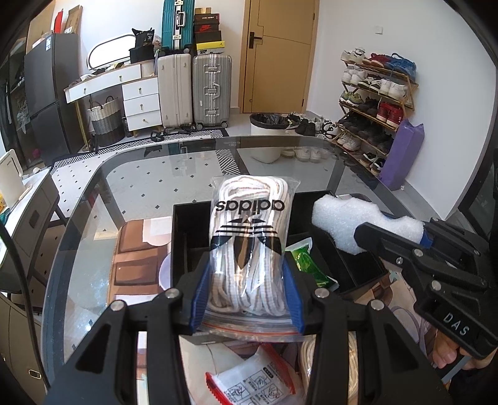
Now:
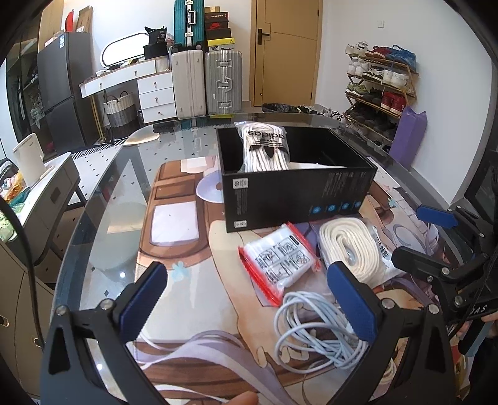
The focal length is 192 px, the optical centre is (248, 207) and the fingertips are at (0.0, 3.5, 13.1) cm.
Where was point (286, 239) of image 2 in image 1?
[259, 372]
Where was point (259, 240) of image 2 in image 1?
[229, 372]
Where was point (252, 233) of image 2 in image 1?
[223, 346]
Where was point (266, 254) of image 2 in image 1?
[236, 390]
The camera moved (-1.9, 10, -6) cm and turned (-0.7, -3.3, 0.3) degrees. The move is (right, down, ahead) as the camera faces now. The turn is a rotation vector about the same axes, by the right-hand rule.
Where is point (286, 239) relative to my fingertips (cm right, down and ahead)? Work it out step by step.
In image 1: (259, 372)
Lens distortion: too large to triangulate
Estimated depth ≈ 17.0 cm
Right of the camera = (x − centre x) × depth ÷ focal length = (286 − 248) × 17.0 ÷ 192 = 3.4 cm
Down from the camera = (y − centre y) × depth ÷ focal length = (239 − 207) × 17.0 ÷ 192 = 2.8 cm
From the fingertips = (right, down, depth) − fingertips = (3.4, 2.8, 17.0) − (0.0, 3.5, 13.1) = (3.4, -0.7, 3.9) cm
Would closing now pinch that exact spot? no
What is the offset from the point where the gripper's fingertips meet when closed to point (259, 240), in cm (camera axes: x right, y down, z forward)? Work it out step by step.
In image 1: (229, 372)
Lens distortion: too large to triangulate
Estimated depth ≈ 17.1 cm
Right of the camera = (x − centre x) × depth ÷ focal length = (259 − 248) × 17.1 ÷ 192 = 1.0 cm
Down from the camera = (y − centre y) × depth ÷ focal length = (240 − 207) × 17.1 ÷ 192 = 2.9 cm
From the fingertips = (right, down, depth) − fingertips = (1.0, 2.9, 17.1) − (0.0, 3.5, 13.1) = (1.0, -0.6, 4.0) cm
Would closing now pinch that exact spot? no
